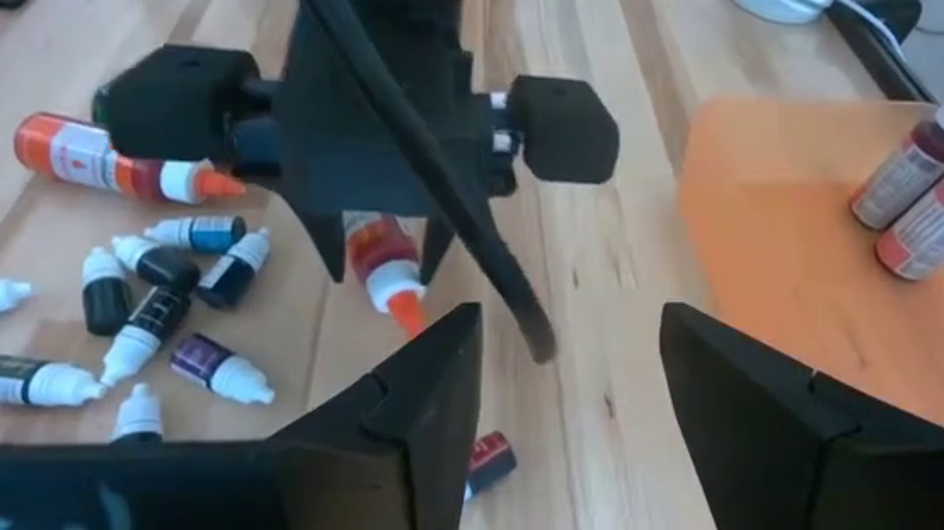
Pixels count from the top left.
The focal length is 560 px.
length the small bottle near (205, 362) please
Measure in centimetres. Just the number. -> 4.9
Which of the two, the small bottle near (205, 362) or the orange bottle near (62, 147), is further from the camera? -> orange bottle
